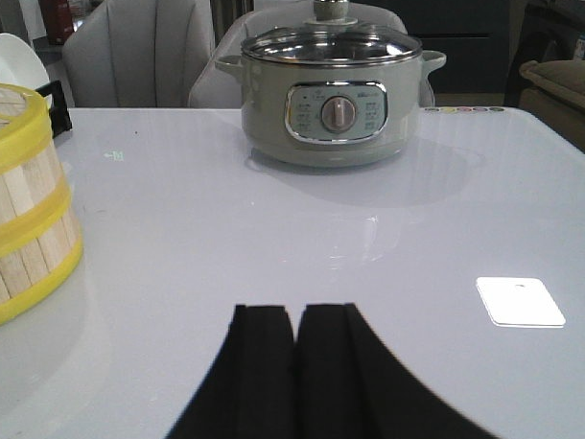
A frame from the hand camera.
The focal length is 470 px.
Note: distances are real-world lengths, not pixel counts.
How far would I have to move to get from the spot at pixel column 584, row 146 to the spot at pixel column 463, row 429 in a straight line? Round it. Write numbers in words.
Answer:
one hundred forty-eight centimetres
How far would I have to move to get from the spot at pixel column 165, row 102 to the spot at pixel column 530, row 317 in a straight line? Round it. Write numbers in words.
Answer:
one hundred thirty-six centimetres
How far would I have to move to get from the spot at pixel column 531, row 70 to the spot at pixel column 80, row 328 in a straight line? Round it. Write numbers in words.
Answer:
one hundred sixty-nine centimetres
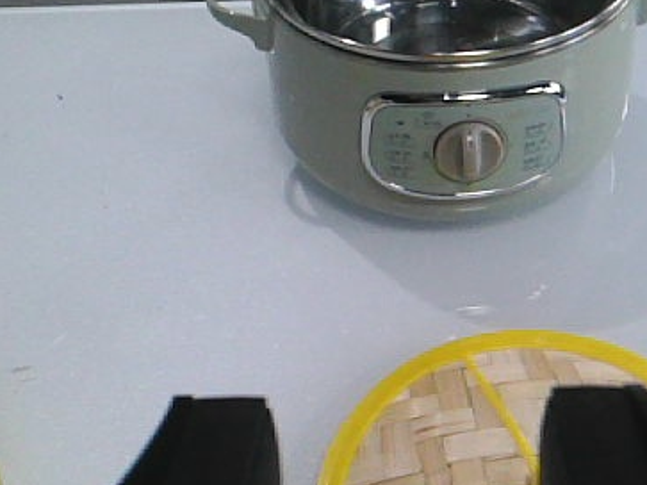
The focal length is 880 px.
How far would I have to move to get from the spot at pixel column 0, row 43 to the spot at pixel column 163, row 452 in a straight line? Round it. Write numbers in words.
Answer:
seventy-four centimetres
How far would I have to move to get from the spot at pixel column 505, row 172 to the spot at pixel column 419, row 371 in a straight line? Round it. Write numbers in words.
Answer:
thirteen centimetres
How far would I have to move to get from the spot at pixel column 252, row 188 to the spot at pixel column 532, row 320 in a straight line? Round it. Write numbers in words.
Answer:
twenty-two centimetres
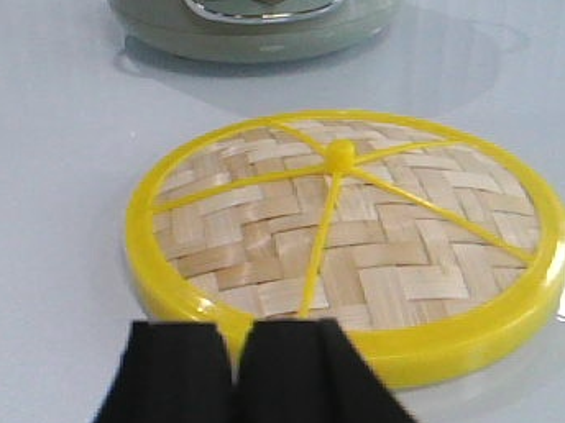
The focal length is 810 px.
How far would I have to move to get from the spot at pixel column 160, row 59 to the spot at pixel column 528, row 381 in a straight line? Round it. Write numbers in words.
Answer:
thirty-nine centimetres
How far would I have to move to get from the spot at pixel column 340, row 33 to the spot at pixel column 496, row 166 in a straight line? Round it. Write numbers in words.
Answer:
nineteen centimetres
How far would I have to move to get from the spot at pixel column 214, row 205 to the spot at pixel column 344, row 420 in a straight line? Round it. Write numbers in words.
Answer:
thirty-one centimetres
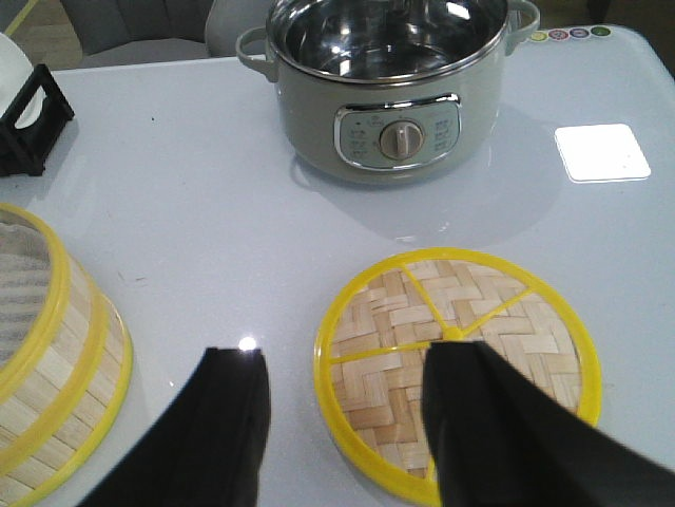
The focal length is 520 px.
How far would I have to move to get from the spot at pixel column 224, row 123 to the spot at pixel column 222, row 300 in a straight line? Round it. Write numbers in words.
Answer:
twenty-seven centimetres
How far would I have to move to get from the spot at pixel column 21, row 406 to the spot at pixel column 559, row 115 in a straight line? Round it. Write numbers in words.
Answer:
sixty centimetres
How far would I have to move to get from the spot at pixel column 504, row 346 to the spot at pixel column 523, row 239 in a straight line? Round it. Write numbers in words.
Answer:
fifteen centimetres
